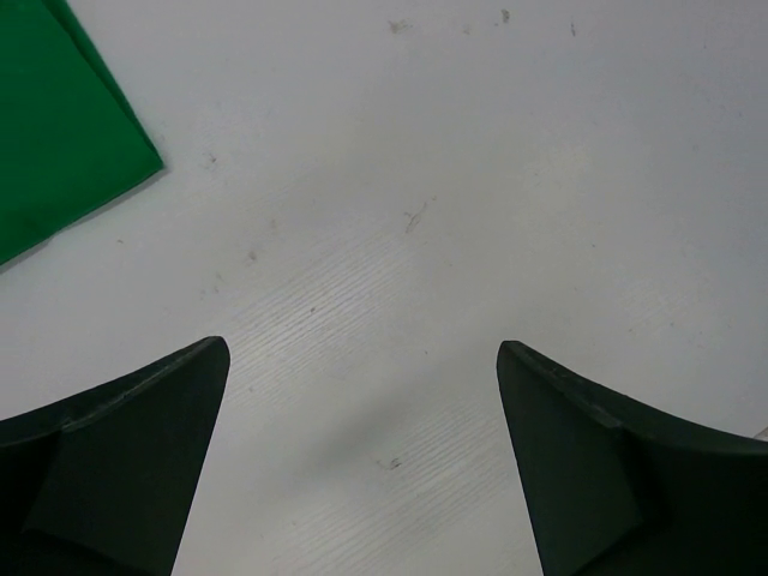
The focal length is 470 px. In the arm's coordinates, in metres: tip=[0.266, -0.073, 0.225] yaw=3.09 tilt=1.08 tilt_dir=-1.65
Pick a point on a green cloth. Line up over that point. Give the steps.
Green cloth: pixel (76, 149)
Going straight down, the gripper lands at: (356, 370)
Error right in the picture: about -0.213 m
Error up in the picture: about 0.161 m
Picture right, in the arm's axes = (cos(yaw), sin(yaw)) = (cos(3.09), sin(3.09)) = (-0.999, 0.052)
Picture up, in the arm's axes = (-sin(yaw), cos(yaw)) = (-0.052, -0.999)
Move = error right * picture right + error up * picture up = -0.213 * (-0.999, 0.052) + 0.161 * (-0.052, -0.999) = (0.204, -0.172) m
Target = tip + move = (0.266, -0.073) + (0.204, -0.172) = (0.470, -0.245) m
Distance to move = sqrt(0.204^2 + (-0.172)^2) = 0.267 m
Lined up already (within 0.02 m)? 0.267 >= 0.02, so no
